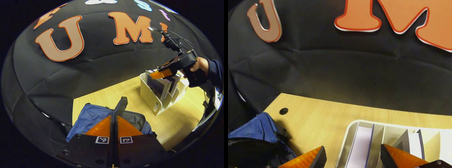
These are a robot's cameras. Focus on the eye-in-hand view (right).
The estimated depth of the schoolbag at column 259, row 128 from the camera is 30.1cm.
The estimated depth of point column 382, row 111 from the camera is 47.5cm.
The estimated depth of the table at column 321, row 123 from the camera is 45.7cm.
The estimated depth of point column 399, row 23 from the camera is 22.0cm.
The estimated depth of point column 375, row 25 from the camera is 26.1cm.
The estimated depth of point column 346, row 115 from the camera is 49.0cm.
